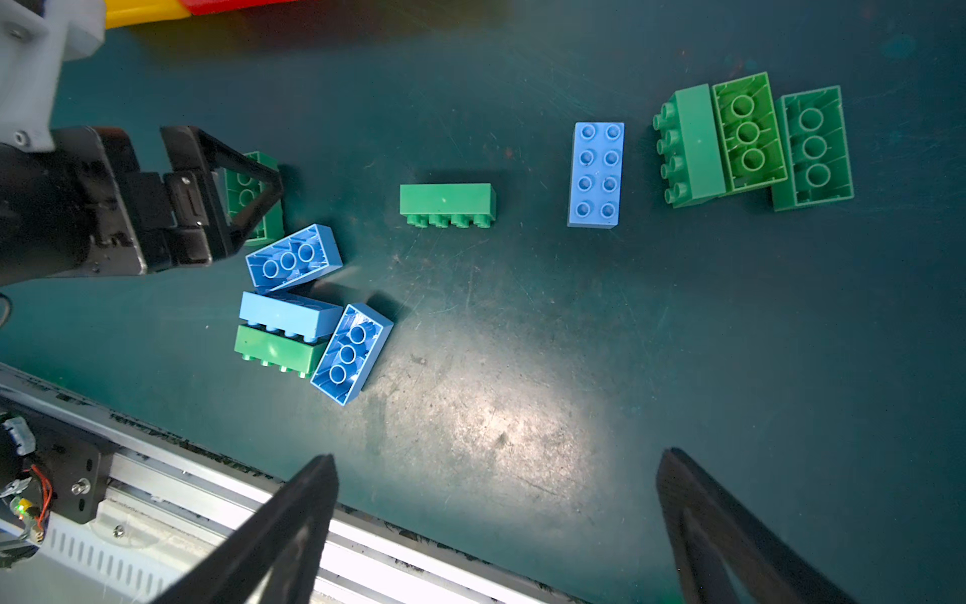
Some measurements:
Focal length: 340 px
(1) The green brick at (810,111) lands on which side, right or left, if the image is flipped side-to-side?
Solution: left
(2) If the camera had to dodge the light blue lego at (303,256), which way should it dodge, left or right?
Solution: right
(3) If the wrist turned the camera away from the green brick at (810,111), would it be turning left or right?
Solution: left
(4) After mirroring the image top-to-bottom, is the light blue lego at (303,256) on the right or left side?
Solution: left
